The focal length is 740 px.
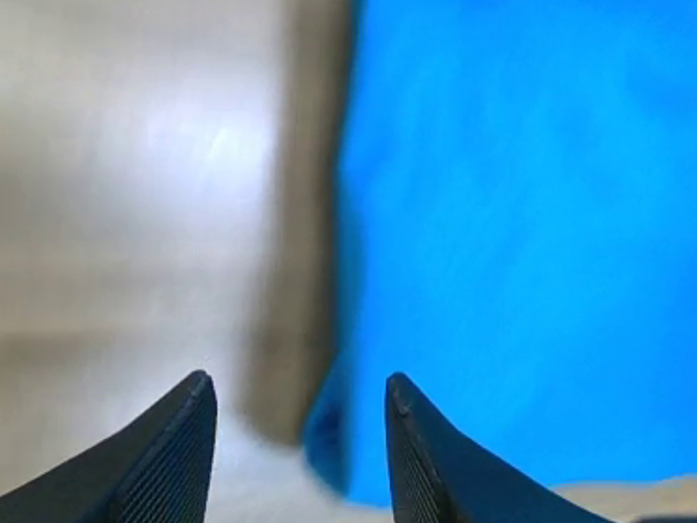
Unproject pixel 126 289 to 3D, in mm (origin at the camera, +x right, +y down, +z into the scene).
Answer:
(-59, 7, 192)

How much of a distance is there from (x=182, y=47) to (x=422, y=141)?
75 mm

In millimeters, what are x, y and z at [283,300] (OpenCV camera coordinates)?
(-19, 12, 218)

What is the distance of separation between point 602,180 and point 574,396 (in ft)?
0.261

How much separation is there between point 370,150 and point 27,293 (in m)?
0.100

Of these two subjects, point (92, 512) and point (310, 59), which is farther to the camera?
point (310, 59)

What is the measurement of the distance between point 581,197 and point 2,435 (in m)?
0.201

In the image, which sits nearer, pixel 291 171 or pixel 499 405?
pixel 291 171

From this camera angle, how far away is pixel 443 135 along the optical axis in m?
0.228

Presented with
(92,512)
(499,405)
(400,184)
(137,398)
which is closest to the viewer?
(92,512)

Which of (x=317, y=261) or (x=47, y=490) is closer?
(x=47, y=490)

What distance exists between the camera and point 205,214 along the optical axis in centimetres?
20.2

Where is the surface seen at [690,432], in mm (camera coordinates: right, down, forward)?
(144, 72, 308)

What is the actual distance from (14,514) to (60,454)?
12.0cm

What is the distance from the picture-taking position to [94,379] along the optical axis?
190 millimetres

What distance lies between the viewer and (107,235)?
0.618 ft

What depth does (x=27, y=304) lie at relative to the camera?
0.589 ft

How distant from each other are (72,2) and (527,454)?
203 millimetres

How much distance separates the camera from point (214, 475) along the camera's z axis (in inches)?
8.33

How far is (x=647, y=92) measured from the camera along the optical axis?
273mm

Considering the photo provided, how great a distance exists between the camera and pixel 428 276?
23.1 cm

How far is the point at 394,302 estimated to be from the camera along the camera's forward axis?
0.727ft

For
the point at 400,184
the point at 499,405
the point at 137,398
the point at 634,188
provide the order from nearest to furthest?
the point at 137,398 < the point at 400,184 < the point at 499,405 < the point at 634,188
